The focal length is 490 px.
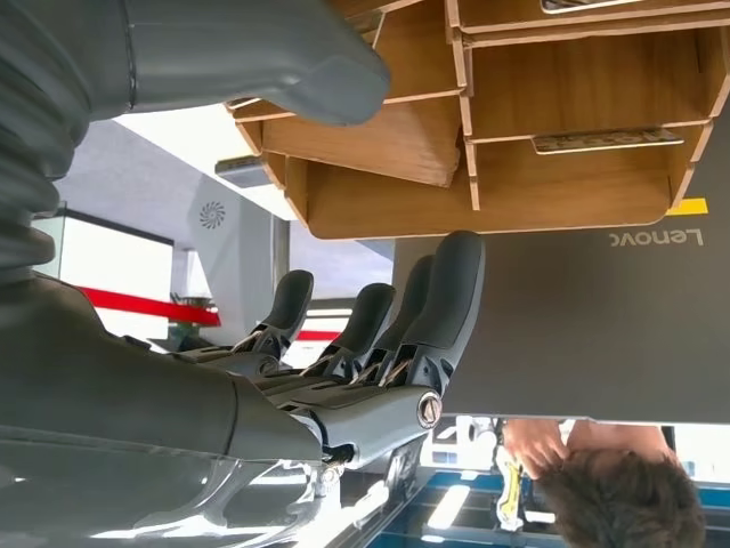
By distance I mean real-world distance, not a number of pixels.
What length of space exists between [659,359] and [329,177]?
0.231m

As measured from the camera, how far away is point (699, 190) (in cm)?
33.0

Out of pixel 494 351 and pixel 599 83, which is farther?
pixel 494 351

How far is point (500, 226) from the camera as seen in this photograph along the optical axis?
269mm

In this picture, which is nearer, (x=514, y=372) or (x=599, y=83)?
(x=599, y=83)

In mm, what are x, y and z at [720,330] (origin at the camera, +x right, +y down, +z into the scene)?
(219, 35, 289)

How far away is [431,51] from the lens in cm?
21.7

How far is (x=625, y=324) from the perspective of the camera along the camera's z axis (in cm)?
30.6

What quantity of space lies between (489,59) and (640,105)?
72mm

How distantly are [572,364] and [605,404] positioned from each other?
0.099 feet

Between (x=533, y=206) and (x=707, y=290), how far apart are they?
139 mm

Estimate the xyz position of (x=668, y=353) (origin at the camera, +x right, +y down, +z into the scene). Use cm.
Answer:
(18.8, 4.9, 29.2)

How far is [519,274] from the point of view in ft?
1.117

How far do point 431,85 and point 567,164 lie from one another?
0.101 m

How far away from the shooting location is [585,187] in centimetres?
26.2

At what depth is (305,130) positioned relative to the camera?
0.257 meters

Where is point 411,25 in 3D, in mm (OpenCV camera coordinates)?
(21, -113, 223)

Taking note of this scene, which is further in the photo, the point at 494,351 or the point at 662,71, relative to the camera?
the point at 494,351

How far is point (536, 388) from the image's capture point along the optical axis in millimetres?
305

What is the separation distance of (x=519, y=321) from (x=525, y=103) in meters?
0.153

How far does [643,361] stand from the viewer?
0.294 metres
